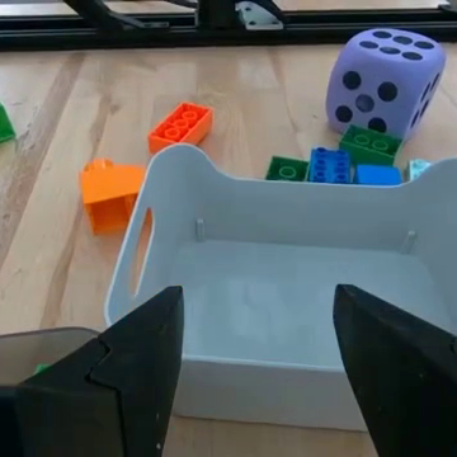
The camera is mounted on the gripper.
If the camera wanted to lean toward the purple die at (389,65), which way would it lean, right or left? right
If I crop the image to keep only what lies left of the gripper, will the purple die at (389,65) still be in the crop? no
